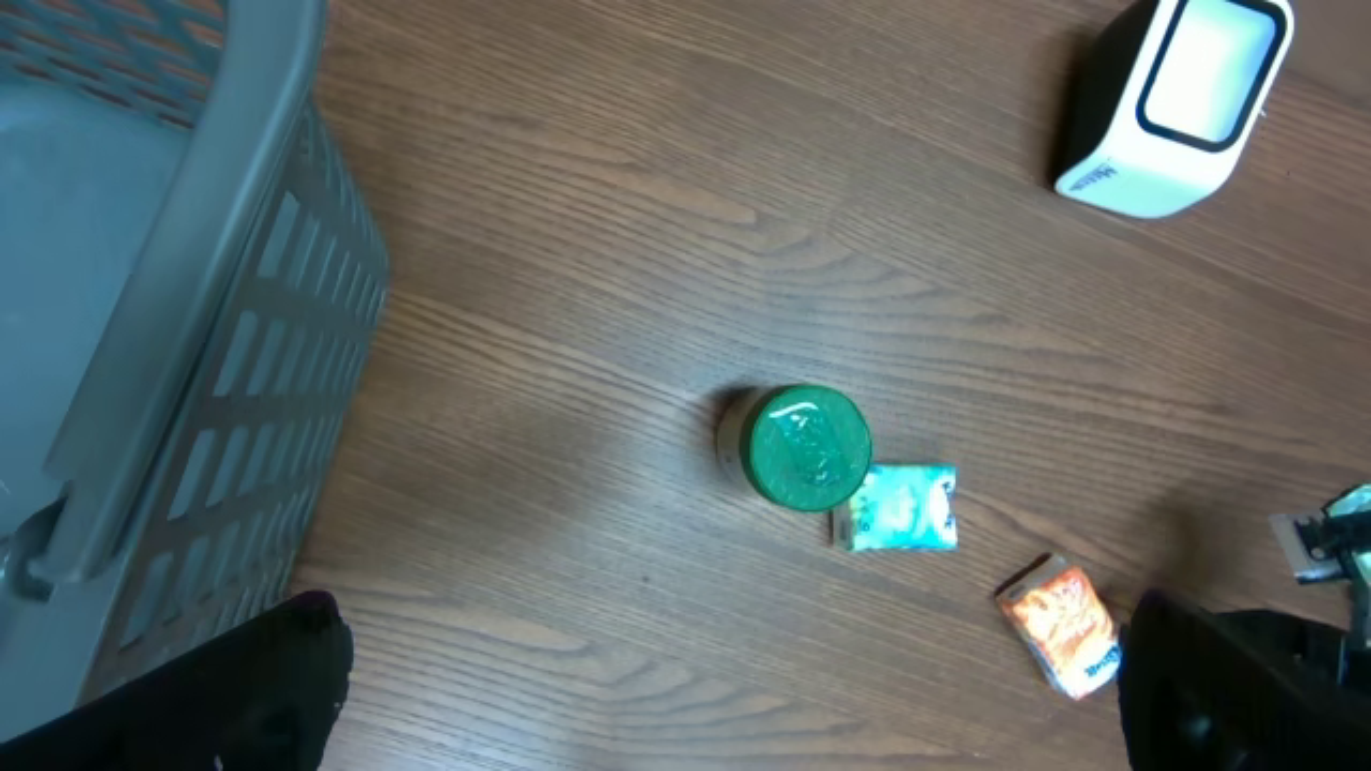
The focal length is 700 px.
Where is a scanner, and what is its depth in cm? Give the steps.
Location: (1177, 97)
Opposite edges: (1083, 60), (1253, 130)
Span in pixels = sqrt((1253 - 1083)^2 + (130 - 60)^2) = 184 px
True span ≈ 11.0 cm
Depth = focal length * true span / span in pixels = 700 * 11.0 / 184 = 41.8 cm
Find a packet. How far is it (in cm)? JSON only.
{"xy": [1063, 628], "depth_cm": 43.5}
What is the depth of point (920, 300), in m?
0.457
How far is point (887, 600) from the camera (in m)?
0.446
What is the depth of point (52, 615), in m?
0.134
